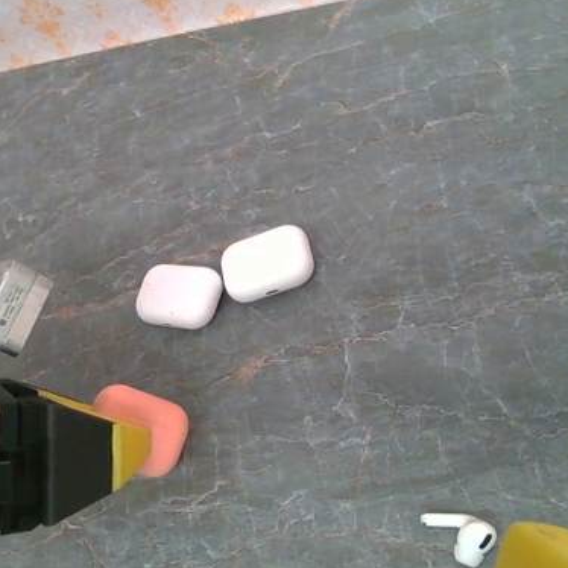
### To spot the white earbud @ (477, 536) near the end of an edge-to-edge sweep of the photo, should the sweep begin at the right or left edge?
Left

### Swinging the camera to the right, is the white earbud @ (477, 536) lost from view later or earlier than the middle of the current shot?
Later

